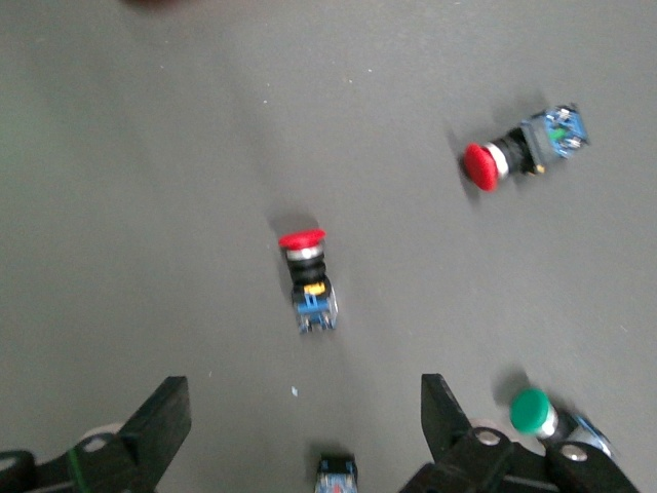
What's the z-distance of the point at (146, 93) from the camera?
around 12.7 inches
Any idea how far the point at (147, 392) is from the point at (510, 47)?
around 16.8 inches
Distance of the point at (47, 244) relative to the point at (92, 66)?
around 6.3 inches
Range to the point at (147, 392)?
around 14.7 inches
